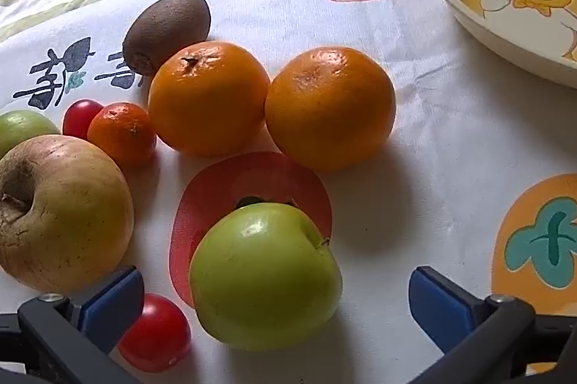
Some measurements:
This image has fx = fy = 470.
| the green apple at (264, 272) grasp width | 2.0 in |
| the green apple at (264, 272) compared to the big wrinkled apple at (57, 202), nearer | the green apple |
